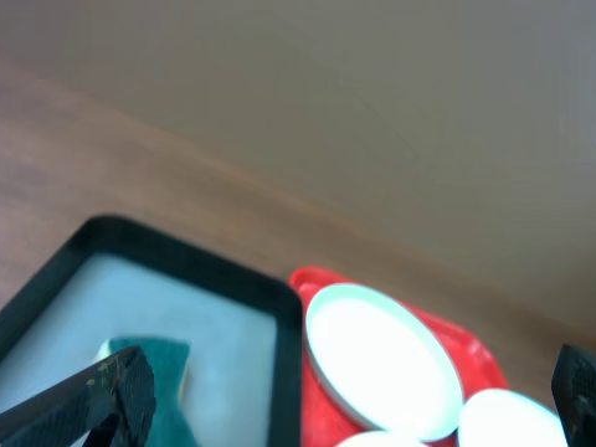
To touch the white plate at <386, 374>, the robot must shift its gripper 34 mm right, 246 mm down and 231 mm forward.
Measured along the approach axis, the fingertips are short of the sponge at <167, 352> by 131 mm.
In this image, the sponge at <167, 352> sits on the gripper's left.
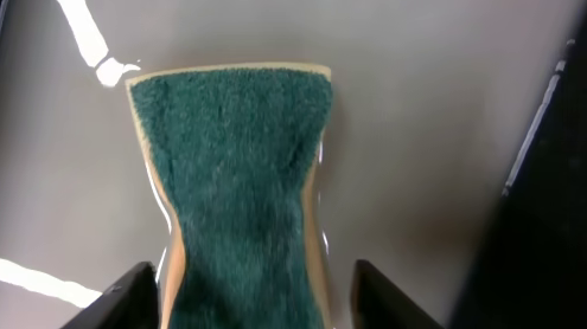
To touch the sponge at <229, 120>, the robot must shift its gripper 6 mm left, 35 mm up and 21 mm forward.
